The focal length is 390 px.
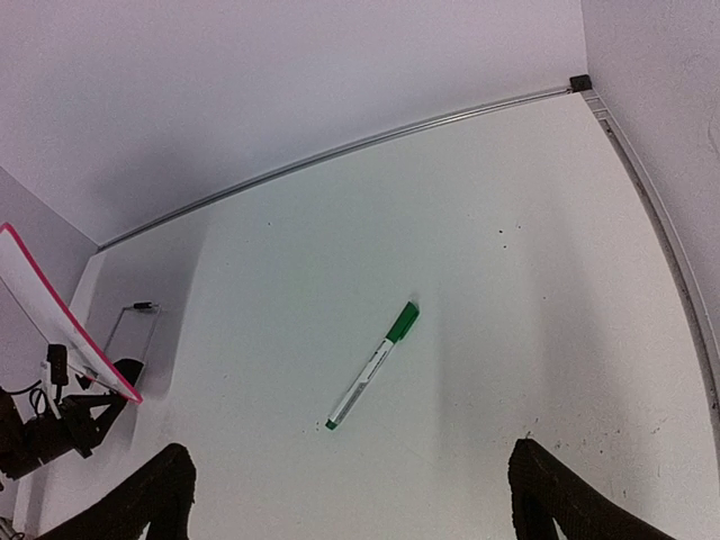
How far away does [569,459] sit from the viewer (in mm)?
240

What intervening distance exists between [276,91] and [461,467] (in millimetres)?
532

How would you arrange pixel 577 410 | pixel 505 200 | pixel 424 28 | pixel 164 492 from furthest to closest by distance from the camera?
1. pixel 424 28
2. pixel 505 200
3. pixel 577 410
4. pixel 164 492

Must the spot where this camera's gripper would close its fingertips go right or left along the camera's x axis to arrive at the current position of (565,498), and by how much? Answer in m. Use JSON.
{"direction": "right", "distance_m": 0.048}

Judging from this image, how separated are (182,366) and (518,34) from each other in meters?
0.631

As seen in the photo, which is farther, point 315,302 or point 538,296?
point 315,302

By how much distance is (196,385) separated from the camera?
451 mm

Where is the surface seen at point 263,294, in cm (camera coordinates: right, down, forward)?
(-11.0, 2.9, 47.8)

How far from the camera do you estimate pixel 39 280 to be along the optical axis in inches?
12.30

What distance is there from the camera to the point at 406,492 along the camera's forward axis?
0.931 ft

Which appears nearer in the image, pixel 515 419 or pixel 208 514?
pixel 515 419

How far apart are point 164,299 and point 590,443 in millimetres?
600

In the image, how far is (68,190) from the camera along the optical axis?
728 millimetres

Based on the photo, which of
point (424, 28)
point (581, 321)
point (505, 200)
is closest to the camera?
point (581, 321)

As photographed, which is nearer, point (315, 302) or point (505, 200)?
point (505, 200)

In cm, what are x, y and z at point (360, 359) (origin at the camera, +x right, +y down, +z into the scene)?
(0.9, 8.6, 37.1)

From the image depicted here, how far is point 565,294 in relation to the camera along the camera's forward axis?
0.310 meters

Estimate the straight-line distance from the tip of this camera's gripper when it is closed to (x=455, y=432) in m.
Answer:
0.232

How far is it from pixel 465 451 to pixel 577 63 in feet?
1.688

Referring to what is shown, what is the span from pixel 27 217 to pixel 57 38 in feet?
1.684

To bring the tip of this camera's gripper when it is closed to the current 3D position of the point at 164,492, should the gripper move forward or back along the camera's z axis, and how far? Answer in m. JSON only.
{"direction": "back", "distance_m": 0.021}

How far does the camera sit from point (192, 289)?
1.825 feet

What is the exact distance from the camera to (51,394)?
1.247ft

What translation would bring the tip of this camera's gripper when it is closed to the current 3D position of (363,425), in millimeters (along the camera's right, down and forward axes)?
(9, 89, 239)

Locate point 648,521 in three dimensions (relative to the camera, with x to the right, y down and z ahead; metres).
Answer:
(0.218, 0.184, 0.184)

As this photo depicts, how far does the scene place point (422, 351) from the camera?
347 mm

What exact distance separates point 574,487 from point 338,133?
1.921 ft
